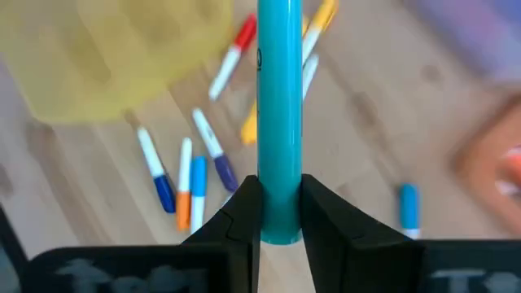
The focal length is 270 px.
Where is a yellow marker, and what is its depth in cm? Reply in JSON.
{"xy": [326, 12], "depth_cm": 24.0}
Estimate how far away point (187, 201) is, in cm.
25.2
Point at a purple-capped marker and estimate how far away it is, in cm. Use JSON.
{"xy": [225, 171], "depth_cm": 24.6}
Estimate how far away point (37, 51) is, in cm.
28.8
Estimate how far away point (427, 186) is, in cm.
23.2
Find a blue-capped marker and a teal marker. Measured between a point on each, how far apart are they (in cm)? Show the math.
Blue-capped marker: at (409, 194), depth ≈ 22.5 cm
Teal marker: at (279, 53), depth ≈ 9.2 cm
Gap across the image ≈ 14.3 cm
Depth gap = 22.5 − 9.2 = 13.3 cm
Straight-line distance = √(gap across the image² + depth gap²) = √(14.3² + 13.3²) = 19.5 cm
